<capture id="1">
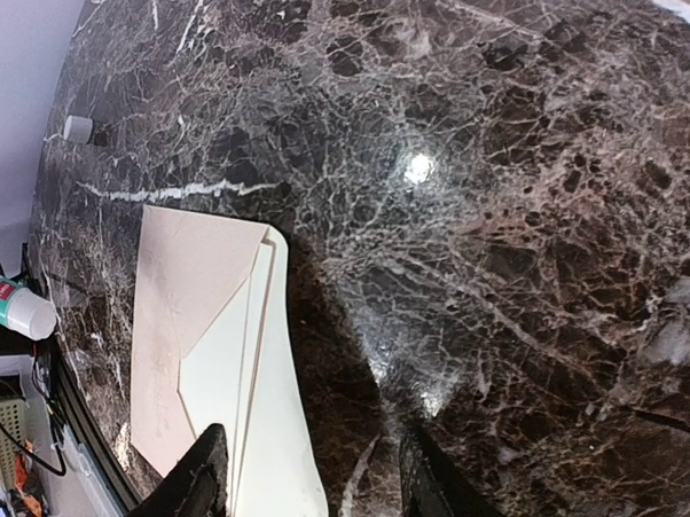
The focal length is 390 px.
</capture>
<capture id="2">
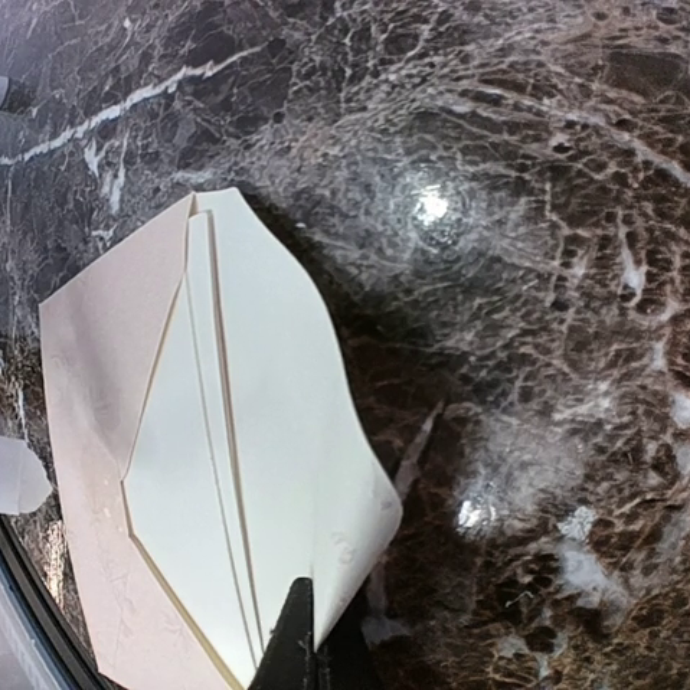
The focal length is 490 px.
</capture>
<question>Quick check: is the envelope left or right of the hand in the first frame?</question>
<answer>Left</answer>
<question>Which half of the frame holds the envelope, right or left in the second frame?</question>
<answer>Left</answer>
